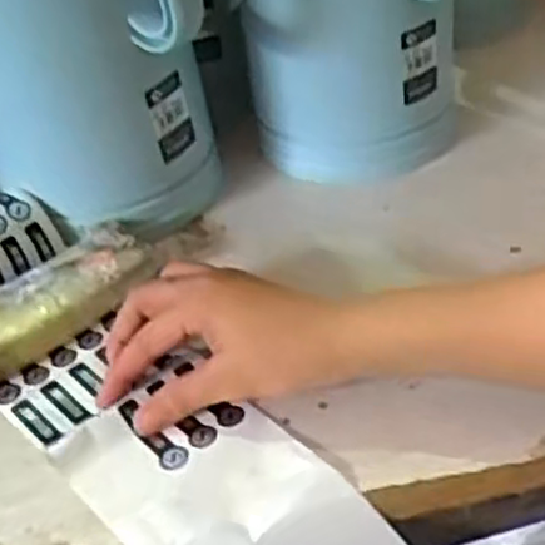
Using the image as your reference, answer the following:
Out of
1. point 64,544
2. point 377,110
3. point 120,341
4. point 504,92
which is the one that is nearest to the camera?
point 64,544

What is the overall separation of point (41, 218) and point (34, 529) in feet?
0.700

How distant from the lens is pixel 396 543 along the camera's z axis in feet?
1.432

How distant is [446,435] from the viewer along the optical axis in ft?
1.524

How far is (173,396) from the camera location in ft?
1.567

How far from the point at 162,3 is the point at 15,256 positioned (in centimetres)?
18.5

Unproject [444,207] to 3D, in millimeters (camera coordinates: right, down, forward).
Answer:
(116, -44, 600)

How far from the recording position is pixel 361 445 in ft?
1.512

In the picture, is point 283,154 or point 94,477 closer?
point 94,477

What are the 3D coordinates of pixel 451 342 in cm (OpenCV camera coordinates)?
(8.6, 3.4, 42.8)

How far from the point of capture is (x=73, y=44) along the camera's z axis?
0.537m

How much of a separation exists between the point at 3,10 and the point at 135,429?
249 millimetres

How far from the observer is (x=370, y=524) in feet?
1.426

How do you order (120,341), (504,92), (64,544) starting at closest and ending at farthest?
(64,544)
(120,341)
(504,92)

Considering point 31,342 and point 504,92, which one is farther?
point 504,92

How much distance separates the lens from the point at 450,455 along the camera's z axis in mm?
452

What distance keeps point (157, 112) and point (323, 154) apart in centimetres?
12.4

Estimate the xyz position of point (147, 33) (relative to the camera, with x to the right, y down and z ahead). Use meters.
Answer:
(-0.073, -0.141, 0.528)

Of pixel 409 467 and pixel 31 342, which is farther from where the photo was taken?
pixel 31 342

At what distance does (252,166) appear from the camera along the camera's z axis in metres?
0.666

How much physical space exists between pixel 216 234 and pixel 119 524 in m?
0.229

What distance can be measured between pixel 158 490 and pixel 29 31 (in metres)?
0.273

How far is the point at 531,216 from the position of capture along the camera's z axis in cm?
59.0
